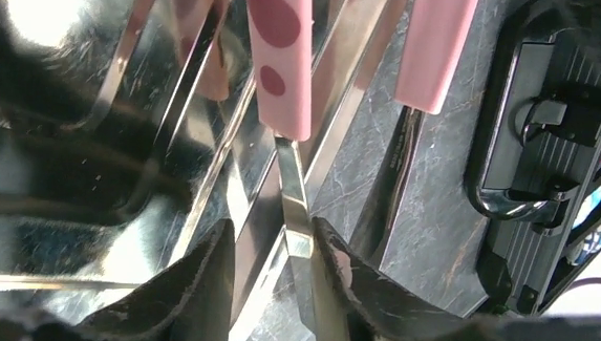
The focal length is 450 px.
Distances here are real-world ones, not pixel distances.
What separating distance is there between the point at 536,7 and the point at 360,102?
12.9 cm

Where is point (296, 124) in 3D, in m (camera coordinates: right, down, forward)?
(-0.001, -0.013, 0.127)

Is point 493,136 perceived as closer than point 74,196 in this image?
No

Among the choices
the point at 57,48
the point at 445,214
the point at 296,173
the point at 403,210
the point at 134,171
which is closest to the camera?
the point at 57,48

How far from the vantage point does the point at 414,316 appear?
0.075m

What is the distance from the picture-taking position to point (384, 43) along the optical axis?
17.1 cm

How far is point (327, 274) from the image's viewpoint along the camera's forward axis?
106 mm

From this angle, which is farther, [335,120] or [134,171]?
[335,120]

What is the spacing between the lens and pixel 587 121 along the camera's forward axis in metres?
0.272

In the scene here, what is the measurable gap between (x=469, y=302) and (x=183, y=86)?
1.155 feet

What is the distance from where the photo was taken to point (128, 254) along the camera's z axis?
5.51 inches

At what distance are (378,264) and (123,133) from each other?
0.174 metres

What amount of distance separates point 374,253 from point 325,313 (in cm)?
13.7

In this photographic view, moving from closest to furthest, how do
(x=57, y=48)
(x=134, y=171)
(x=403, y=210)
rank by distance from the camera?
(x=57, y=48) < (x=134, y=171) < (x=403, y=210)

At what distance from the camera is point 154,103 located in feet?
0.415

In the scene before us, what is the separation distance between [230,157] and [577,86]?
0.227m

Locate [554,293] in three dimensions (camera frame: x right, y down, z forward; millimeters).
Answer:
(204, 99, 375)

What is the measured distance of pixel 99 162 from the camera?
4.80 inches

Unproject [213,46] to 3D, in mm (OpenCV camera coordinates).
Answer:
(-26, -36, 133)

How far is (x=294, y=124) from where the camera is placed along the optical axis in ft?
0.416

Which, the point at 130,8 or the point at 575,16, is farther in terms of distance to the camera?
the point at 575,16

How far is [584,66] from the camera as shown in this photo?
272 mm

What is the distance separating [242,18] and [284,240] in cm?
9.3
